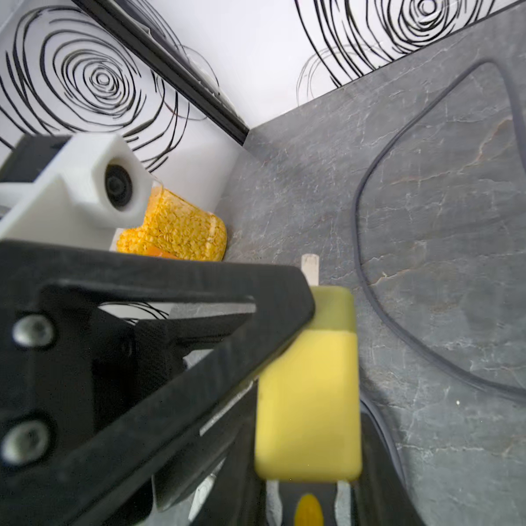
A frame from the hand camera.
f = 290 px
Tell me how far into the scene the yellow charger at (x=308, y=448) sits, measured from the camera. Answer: 6.9 cm
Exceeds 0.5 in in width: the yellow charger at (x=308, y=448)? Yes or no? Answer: Yes
